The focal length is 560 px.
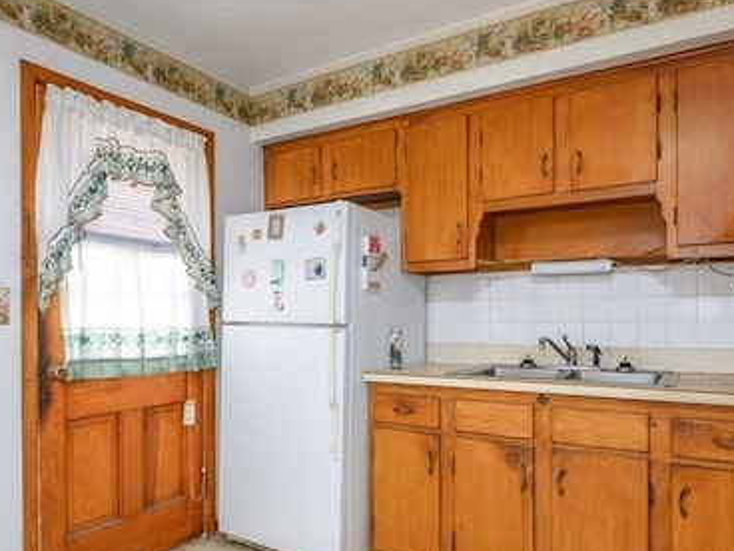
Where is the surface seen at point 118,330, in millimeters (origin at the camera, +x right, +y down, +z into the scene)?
(-1094, 250, 2435)

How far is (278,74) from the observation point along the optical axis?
3.17 m

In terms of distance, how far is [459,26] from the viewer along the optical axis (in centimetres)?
267

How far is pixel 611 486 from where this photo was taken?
6.49 feet

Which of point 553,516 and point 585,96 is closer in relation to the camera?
point 553,516

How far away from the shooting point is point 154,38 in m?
2.76

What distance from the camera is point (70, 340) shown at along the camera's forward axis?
2279 millimetres

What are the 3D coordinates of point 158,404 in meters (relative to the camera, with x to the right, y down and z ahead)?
(-1.02, 0.64, 2.67)

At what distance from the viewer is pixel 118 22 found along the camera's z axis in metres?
2.61

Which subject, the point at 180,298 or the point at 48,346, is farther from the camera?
the point at 180,298

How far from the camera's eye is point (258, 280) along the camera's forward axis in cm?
277

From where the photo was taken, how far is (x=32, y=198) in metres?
2.22

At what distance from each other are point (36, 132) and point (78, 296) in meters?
0.66

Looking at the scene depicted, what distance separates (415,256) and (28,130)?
1727 mm

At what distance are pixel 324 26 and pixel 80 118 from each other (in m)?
1.14

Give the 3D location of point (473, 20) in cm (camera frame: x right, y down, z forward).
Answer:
(48, -112, 263)

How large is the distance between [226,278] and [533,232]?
1576mm

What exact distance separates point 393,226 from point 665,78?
4.24ft

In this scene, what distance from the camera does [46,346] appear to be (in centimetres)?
223

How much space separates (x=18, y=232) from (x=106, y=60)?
2.93 ft

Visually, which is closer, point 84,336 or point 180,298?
point 84,336
